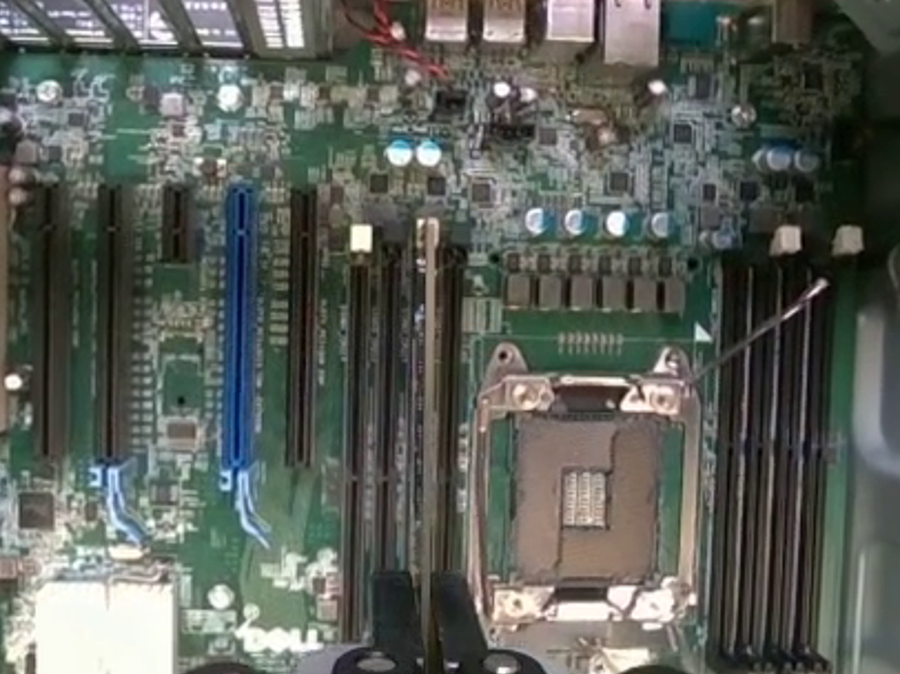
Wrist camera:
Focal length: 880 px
Estimate the camera's range to the CPU socket at 579,499. [mm] No need to be exact. Tell me briefly. The CPU socket at 579,499 appears at a camera distance of 292 mm.
Would the CPU socket at 579,499 make it through a 39 mm-wide passage? no
